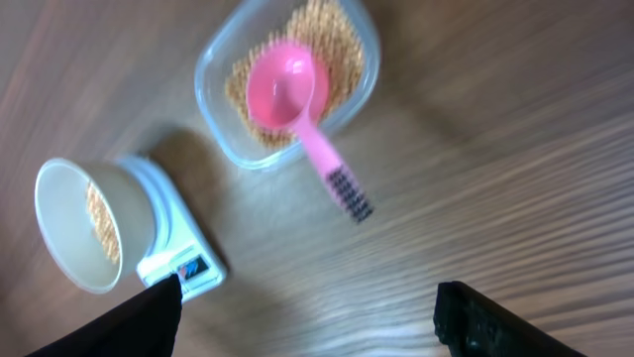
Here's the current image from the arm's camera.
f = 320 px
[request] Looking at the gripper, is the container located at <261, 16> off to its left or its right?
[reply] left
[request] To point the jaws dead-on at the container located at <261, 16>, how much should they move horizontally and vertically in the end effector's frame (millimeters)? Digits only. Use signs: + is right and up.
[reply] [-44, 82]
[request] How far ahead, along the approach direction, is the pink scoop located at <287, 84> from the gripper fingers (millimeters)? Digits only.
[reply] 220
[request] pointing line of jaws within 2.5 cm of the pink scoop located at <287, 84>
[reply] no
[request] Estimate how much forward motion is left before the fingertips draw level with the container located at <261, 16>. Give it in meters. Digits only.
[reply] 0.216
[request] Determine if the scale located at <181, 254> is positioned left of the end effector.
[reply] yes
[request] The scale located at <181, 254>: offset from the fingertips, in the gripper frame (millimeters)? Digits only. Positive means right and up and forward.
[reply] [-181, -203, 279]
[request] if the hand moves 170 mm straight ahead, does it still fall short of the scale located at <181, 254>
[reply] yes
